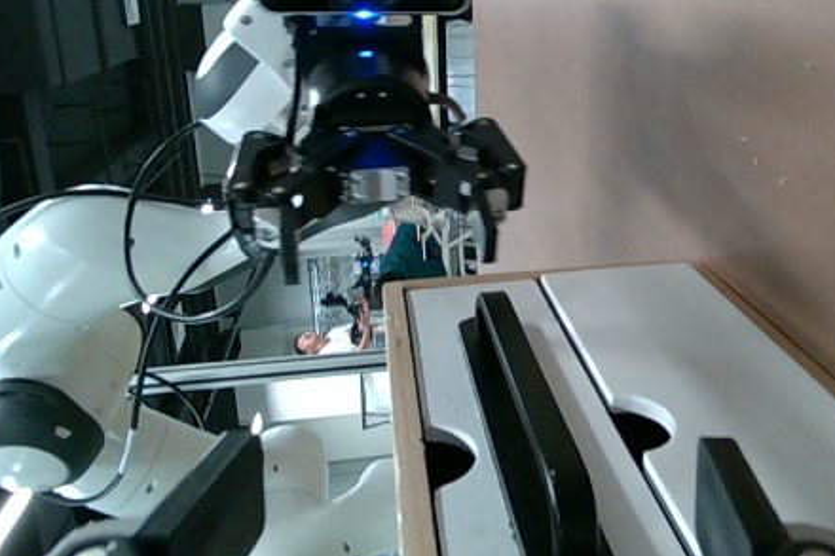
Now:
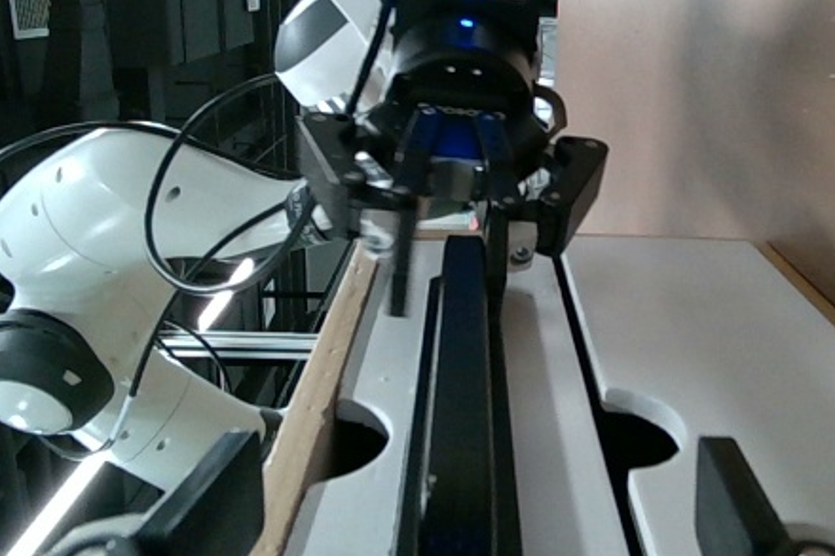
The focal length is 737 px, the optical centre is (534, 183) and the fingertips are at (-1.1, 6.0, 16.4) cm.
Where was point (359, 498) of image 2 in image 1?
[472, 493]
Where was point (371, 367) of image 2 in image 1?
[438, 400]
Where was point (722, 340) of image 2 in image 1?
[684, 350]
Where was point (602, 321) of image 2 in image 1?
[594, 343]
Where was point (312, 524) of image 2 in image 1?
[449, 515]
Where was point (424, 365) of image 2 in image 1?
[482, 395]
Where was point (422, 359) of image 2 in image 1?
[480, 389]
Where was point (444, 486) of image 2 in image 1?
[561, 476]
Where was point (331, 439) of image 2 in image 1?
[427, 457]
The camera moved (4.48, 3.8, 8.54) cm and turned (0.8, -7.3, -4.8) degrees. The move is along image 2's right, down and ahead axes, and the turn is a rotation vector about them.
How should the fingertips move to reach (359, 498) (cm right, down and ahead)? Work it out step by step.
Match in image 1: (472, 493)
Lens distortion: small
With the camera's turn undone = (472, 493) rotated by (-0.8, 7.3, 4.8) degrees = (540, 501)
Parallax in x = 540 - 359 = 181 px
Pixels from centre = 540 - 534 = 6 px
Depth = (focal length × move right - pixels from centre × move ahead) / parallax = (737 × 4.48 - 6 × 8.54) / 181 = (3301.76 - 51.24) / 181 = 3250.52 / 181 = 18.0 cm
Right of the camera = (x - centre x) × depth / focal length = (359 - 534) × 18.0 / 737 = -4.3 cm
Down from the camera = (y - centre y) × depth / focal length = (498 - 183) × 18.0 / 737 = 7.7 cm
Offset = (right, down, depth) - fingertips = (-4.3, 7.7, 18.0) - (-1.1, 6.0, 16.4) = (-3.2, 1.7, 1.6) cm
Would closing now pinch that exact spot? no
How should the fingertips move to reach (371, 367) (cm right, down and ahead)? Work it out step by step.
Match in image 1: (438, 400)
Lens distortion: small
With the camera's turn undone = (438, 400) rotated by (-0.8, 7.3, 4.8) degrees = (514, 404)
Parallax in x = 514 - 371 = 143 px
Pixels from centre = 514 - 534 = -20 px
Depth = (focal length × move right - pixels from centre × move ahead) / parallax = (737 × 4.48 - (-20) × 8.54) / 143 = (3301.76 - (-170.8)) / 143 = 3472.56 / 143 = 24.3 cm
Right of the camera = (x - centre x) × depth / focal length = (371 - 534) × 24.3 / 737 = -5.4 cm
Down from the camera = (y - centre y) × depth / focal length = (367 - 183) × 24.3 / 737 = 6.1 cm
Offset = (right, down, depth) - fingertips = (-5.4, 6.1, 24.3) - (-1.1, 6.0, 16.4) = (-4.3, 0.1, 7.9) cm
Would closing now pinch that exact spot? no
